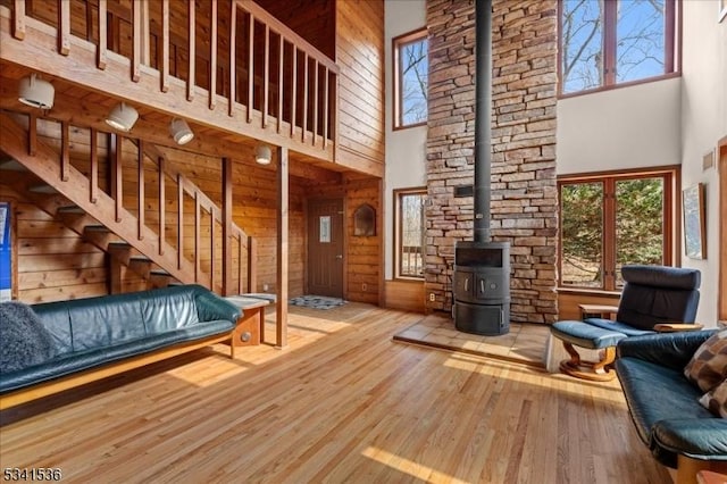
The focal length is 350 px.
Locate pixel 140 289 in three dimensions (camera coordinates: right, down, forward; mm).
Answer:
(-2903, 613, 4516)

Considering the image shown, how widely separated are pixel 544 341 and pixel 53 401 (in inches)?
180

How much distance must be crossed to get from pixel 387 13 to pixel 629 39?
141 inches

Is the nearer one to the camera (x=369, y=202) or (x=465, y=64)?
(x=465, y=64)

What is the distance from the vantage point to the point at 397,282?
19.3ft

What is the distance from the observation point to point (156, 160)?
13.0ft

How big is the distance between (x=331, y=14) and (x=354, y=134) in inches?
67.3

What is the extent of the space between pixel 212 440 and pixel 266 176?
479 cm

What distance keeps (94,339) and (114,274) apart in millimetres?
1669

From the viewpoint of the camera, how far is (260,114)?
3445mm

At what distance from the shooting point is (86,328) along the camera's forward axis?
2.83 metres

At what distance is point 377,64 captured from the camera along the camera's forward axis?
18.9 ft

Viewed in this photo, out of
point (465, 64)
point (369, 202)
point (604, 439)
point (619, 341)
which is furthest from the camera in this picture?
point (369, 202)

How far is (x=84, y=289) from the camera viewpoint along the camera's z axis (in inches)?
159

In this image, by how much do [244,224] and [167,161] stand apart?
1893 mm

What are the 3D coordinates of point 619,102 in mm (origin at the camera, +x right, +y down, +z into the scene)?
(3098, -1683, 4199)

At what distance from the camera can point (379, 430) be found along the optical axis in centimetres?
224

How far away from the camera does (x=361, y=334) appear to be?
4359 mm

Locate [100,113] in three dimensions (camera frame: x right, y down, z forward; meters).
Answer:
(-2.26, -1.11, 2.98)

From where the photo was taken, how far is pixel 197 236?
3.94 meters

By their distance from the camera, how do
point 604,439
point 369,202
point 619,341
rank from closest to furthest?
point 604,439
point 619,341
point 369,202

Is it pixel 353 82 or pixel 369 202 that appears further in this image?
pixel 369 202

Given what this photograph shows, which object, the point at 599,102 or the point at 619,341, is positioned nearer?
the point at 619,341
